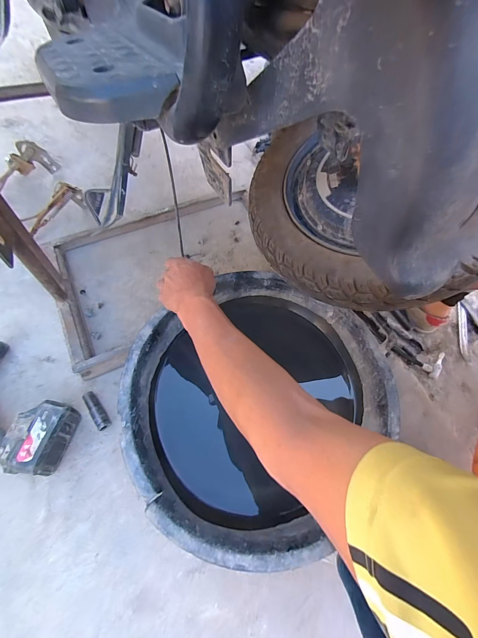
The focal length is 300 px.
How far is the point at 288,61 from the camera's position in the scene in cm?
20.2

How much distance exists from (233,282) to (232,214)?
34.5 cm

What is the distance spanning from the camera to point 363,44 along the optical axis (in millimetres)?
173

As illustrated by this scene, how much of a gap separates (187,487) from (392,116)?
1.714 feet

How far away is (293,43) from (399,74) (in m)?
0.074

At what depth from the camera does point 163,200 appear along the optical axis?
874 millimetres

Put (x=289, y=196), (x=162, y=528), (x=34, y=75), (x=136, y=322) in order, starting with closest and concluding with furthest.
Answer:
1. (x=162, y=528)
2. (x=289, y=196)
3. (x=136, y=322)
4. (x=34, y=75)

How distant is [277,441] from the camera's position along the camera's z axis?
22.8 centimetres

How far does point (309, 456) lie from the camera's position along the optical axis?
0.208 metres

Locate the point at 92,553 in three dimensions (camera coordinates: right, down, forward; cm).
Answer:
(-24.1, 38.6, 49.0)

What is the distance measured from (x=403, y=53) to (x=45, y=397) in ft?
2.327

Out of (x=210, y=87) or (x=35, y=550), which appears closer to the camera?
(x=210, y=87)

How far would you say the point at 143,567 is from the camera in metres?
0.484

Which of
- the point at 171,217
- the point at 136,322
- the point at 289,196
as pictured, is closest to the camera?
the point at 289,196

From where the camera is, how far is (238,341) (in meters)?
0.322

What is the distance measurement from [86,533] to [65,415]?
0.654ft

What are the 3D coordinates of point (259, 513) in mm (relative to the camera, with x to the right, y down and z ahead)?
(32, 310, 474)

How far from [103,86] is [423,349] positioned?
77.2cm

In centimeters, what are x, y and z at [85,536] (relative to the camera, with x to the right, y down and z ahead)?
(-25.8, 36.4, 49.9)

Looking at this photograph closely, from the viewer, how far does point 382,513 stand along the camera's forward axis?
15.7 cm

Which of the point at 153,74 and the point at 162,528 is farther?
the point at 162,528

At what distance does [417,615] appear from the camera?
13.2 cm

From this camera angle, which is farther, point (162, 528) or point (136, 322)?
point (136, 322)
